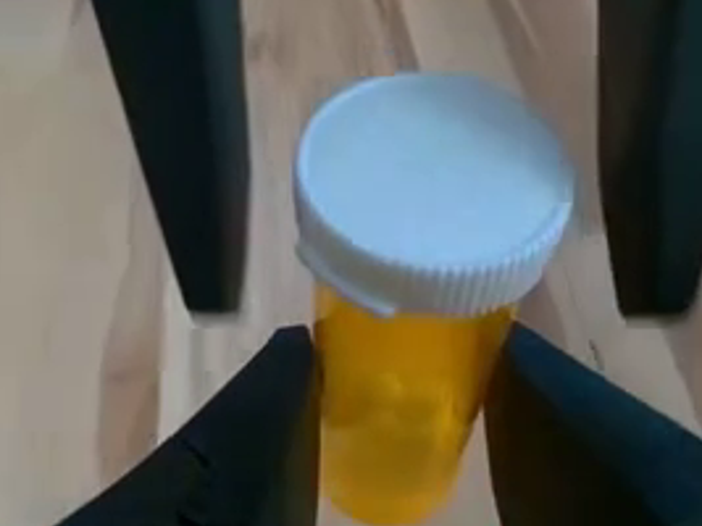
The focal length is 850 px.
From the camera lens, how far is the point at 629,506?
2.58 inches

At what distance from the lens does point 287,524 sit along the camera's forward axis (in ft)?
0.248

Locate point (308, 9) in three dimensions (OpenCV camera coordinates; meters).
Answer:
(-0.017, -0.098, 0.324)

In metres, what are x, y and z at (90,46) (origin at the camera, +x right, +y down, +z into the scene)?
(-0.098, -0.082, 0.314)

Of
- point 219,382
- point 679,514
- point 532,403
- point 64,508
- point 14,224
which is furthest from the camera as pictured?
point 14,224

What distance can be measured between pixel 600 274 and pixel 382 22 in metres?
0.136

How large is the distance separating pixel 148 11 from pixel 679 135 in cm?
5.1

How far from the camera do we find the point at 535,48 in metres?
0.304

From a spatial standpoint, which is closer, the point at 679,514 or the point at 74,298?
the point at 679,514

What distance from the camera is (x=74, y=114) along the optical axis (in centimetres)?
28.8

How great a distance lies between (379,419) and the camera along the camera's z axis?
10.0 cm

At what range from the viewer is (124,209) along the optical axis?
0.850 feet

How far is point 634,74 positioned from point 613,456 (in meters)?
0.036

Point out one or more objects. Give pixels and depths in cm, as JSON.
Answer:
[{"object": "orange bottle", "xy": [421, 324], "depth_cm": 8.2}]

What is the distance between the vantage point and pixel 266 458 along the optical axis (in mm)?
71

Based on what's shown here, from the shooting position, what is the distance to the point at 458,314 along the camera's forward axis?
77 millimetres

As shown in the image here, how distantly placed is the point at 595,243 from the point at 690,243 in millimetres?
165

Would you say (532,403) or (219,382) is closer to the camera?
(532,403)
